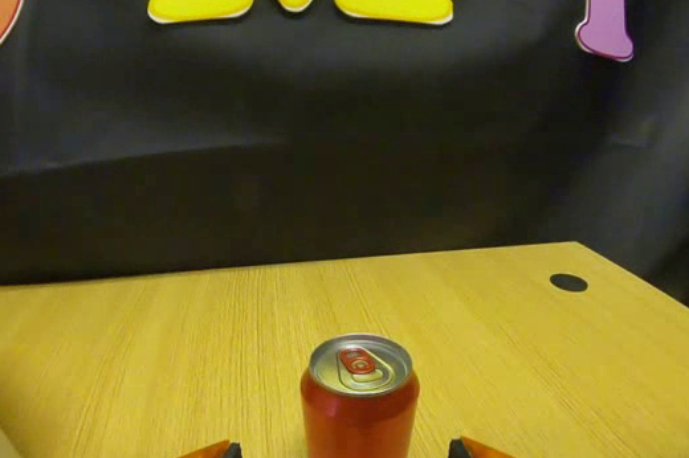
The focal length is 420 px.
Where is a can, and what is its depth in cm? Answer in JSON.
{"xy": [361, 420], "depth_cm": 18.8}
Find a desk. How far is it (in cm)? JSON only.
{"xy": [649, 377], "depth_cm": 33.9}
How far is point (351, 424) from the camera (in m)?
0.190
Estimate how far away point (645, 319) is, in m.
0.435
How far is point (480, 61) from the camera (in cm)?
44.7
